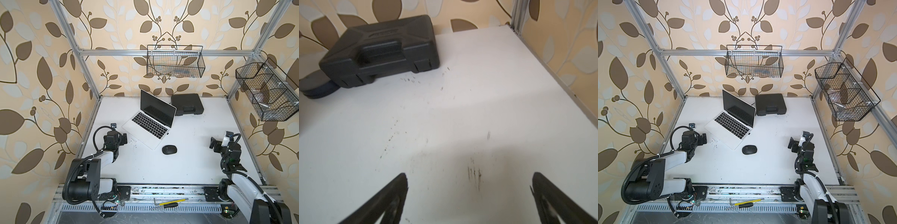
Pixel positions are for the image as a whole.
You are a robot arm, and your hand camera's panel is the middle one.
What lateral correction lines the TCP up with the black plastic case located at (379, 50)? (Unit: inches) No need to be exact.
8 in to the left
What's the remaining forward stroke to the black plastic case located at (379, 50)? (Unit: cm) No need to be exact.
26 cm
